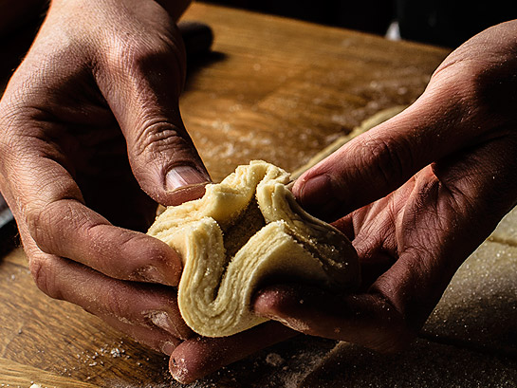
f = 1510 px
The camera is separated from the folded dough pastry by 22.5 inches.
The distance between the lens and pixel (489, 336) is 25.7 inches.
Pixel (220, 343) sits 23.4 inches from the camera.
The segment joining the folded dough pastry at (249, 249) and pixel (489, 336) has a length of 5.2 inches.
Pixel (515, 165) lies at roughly 24.2 inches from the camera.
